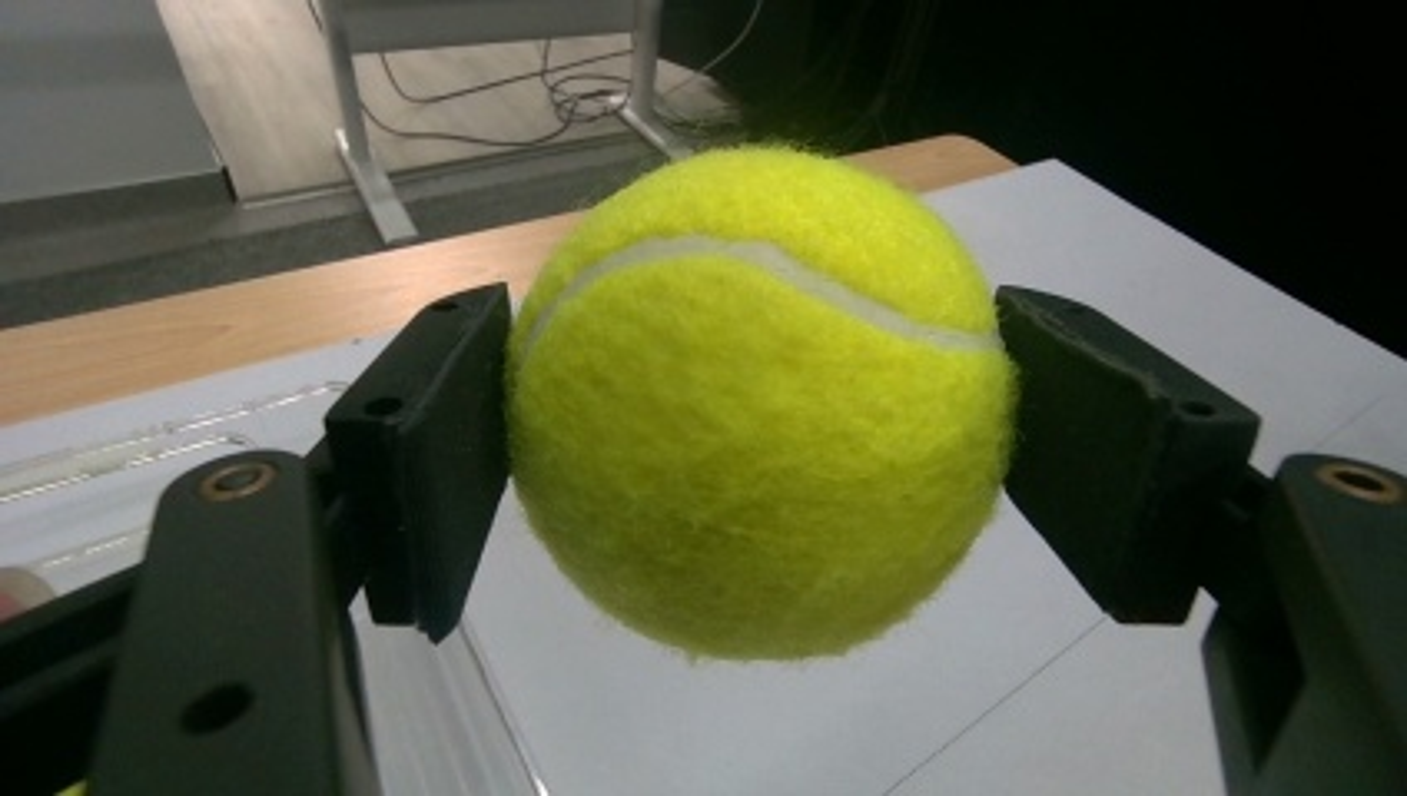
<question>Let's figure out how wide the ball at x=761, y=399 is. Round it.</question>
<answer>It measures about 7 cm.</answer>
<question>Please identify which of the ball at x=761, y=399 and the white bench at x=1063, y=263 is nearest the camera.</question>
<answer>The ball.</answer>
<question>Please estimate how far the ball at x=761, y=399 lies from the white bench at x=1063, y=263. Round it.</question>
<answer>About 52 cm apart.</answer>
